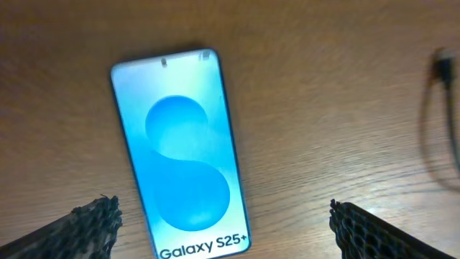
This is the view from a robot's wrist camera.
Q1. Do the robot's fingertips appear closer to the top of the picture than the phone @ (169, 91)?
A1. No.

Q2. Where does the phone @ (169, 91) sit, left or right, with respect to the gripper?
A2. Left.

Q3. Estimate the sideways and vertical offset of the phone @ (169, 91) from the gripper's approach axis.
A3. Left by 0.042 m / up by 0.025 m.

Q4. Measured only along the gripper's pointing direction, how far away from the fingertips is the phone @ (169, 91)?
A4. 0.088 m.

